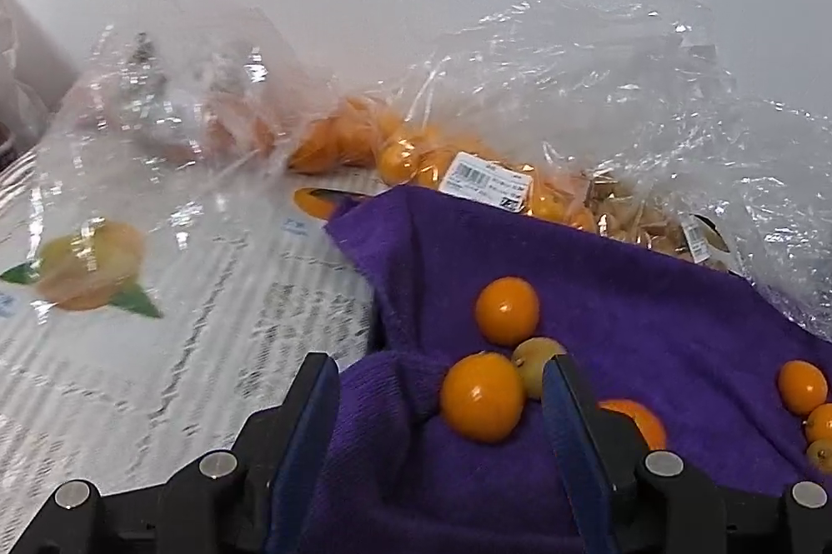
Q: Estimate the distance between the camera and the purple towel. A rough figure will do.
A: 125 mm.
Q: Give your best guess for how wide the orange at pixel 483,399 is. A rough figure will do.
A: 32 mm.
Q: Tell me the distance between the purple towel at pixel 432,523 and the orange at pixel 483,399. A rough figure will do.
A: 61 mm.
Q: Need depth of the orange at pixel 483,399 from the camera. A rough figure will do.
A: 180 mm.
